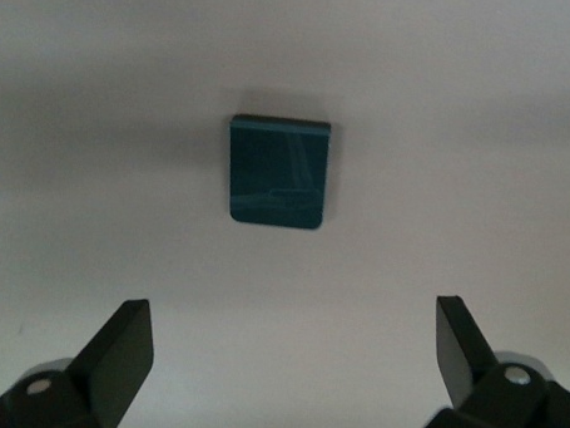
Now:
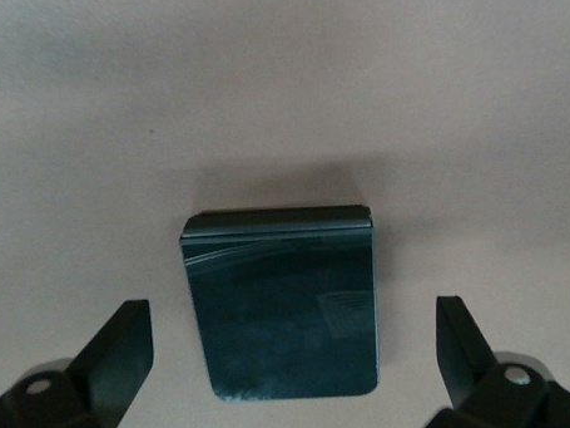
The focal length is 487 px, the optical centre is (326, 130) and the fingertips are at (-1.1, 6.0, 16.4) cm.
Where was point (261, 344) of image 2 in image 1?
[260, 189]
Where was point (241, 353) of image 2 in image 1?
[249, 193]
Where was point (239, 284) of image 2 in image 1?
[256, 153]
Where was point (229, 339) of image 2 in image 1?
[245, 182]
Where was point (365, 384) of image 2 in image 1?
[313, 224]
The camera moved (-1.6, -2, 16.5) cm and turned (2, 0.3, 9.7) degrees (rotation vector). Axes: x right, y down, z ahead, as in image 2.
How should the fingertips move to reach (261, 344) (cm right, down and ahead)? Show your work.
Same point in image 1: (260, 189)
Lens distortion: small
Corrected for the turn = (260, 189) rotated by (-2, -0.3, -9.7) degrees = (269, 217)
Shift in y = 217 − 344 = -127 px
Pixels from centre = 217 − 130 = 87 px
Depth = (focal length × move down − pixels from centre × move ahead) ÷ shift = (487 × (-2) − 87 × 16.5) ÷ (-127) = (-974 − 1435.5) ÷ (-127) = -2409.5 ÷ (-127) = 19.0 cm
Right of the camera = (x − centre x) × depth ÷ focal length = (261 − 326) × 19.0 ÷ 487 = -2.5 cm
Down from the camera = (y − centre y) × depth ÷ focal length = (344 − 130) × 19.0 ÷ 487 = 8.3 cm
From the fingertips = (right, down, depth) − fingertips = (-2.5, 8.3, 19.0) − (-1.1, 6.0, 16.4) = (-1.4, 2.3, 2.6) cm
Between the fingers? no
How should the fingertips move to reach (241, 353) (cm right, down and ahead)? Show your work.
Same point in image 1: (249, 193)
Lens distortion: small
Corrected for the turn = (249, 193) rotated by (-2, -0.3, -9.7) degrees = (259, 223)
Shift in y = 223 − 353 = -130 px
Pixels from centre = 223 − 130 = 93 px
Depth = (focal length × move down − pixels from centre × move ahead) ÷ shift = (487 × (-2) − 93 × 16.5) ÷ (-130) = (-974 − 1534.5) ÷ (-130) = -2508.5 ÷ (-130) = 19.3 cm
Right of the camera = (x − centre x) × depth ÷ focal length = (241 − 326) × 19.3 ÷ 487 = -3.4 cm
Down from the camera = (y − centre y) × depth ÷ focal length = (353 − 130) × 19.3 ÷ 487 = 8.8 cm
From the fingertips = (right, down, depth) − fingertips = (-3.4, 8.8, 19.3) − (-1.1, 6.0, 16.4) = (-2.3, 2.8, 2.9) cm
Between the fingers? no
